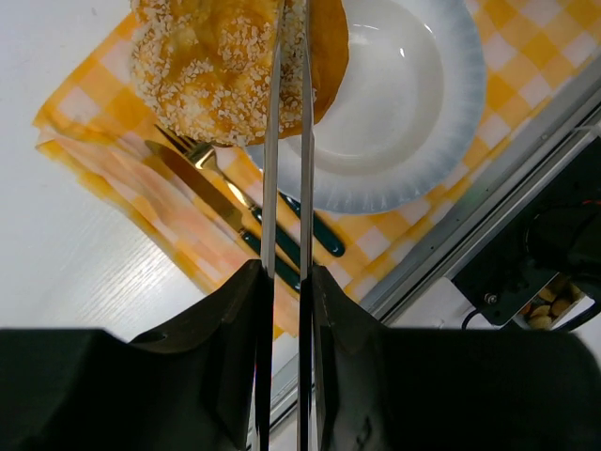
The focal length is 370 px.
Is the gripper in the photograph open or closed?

Nearly closed

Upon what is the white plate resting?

On a yellow checked cloth

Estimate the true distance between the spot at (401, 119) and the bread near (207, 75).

~0.206 meters

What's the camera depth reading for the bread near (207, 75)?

~0.167 meters

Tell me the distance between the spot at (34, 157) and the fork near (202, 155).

~0.145 meters

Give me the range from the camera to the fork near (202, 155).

~0.323 meters

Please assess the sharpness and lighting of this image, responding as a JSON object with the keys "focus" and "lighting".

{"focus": "slightly soft", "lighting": "moderate and uneven"}

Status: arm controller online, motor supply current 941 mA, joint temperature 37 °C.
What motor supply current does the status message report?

The reported motor supply current is 941 mA.

